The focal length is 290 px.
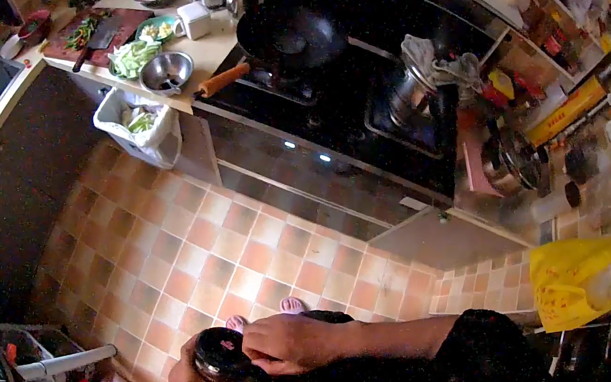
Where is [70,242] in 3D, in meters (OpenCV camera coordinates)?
(-1.195, 0.288, 1.096)

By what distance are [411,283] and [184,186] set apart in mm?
1299

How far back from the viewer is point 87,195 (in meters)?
1.141

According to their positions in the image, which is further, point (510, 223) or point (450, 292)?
point (450, 292)

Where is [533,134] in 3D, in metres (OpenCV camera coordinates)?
(0.843, -0.190, 0.802)

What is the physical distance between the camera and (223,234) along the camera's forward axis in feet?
4.536

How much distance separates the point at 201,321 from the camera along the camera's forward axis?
4.081ft

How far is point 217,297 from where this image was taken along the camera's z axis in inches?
50.20

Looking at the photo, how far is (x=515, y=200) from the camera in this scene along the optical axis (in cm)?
82.0

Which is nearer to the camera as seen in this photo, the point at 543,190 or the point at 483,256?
the point at 543,190

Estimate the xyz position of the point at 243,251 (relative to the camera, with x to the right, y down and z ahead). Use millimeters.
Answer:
(-308, 306, 1397)

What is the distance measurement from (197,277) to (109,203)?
1.910ft

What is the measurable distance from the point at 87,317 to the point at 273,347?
1373mm

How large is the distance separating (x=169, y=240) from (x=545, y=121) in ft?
5.721

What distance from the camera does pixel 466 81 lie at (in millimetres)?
596

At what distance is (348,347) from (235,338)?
0.164m

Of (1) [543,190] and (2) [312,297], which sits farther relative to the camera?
(2) [312,297]

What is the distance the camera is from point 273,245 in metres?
1.438

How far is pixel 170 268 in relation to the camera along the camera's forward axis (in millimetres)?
1281

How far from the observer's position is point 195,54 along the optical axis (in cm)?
77.5

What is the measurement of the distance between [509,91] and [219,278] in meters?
1.493
